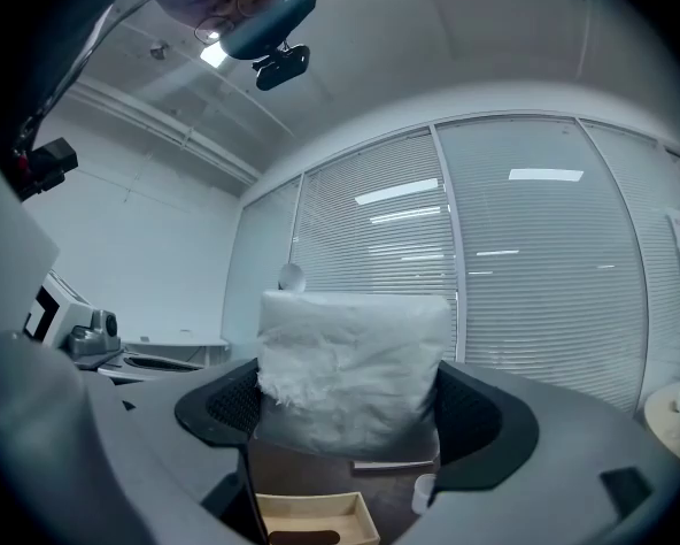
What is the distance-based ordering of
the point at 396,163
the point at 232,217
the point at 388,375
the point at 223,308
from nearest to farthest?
the point at 388,375 < the point at 396,163 < the point at 223,308 < the point at 232,217

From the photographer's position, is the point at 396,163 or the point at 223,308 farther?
the point at 223,308

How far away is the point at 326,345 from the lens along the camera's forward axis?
2.66 inches

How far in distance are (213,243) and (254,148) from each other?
56.29 inches

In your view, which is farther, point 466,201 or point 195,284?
point 195,284

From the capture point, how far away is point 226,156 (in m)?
1.502

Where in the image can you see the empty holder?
(313, 524)

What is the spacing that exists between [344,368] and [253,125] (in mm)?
2730

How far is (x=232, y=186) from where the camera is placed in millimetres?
1941

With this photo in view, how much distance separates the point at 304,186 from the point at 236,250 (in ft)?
3.438

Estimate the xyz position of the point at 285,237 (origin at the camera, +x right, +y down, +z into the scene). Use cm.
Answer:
(-41.9, -26.9, 129.5)

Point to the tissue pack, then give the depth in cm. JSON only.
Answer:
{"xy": [350, 366], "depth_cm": 6.3}

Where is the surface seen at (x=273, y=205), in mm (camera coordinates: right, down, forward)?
(-616, -625, 1515)

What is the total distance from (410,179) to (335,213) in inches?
19.19

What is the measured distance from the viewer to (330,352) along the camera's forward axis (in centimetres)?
6.6

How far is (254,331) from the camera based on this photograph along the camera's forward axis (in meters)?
1.279

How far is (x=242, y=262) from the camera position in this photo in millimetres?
1600

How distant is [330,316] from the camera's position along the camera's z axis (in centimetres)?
7.0

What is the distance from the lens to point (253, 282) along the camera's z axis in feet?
4.658
